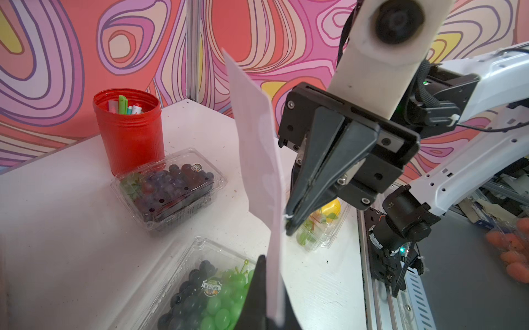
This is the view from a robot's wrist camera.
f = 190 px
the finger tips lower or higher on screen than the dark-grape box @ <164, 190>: lower
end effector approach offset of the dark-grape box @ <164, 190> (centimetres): 20.9
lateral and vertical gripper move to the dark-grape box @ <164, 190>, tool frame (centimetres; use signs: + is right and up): (-18.0, -10.3)
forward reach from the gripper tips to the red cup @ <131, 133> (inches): 10.5
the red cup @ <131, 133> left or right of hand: left
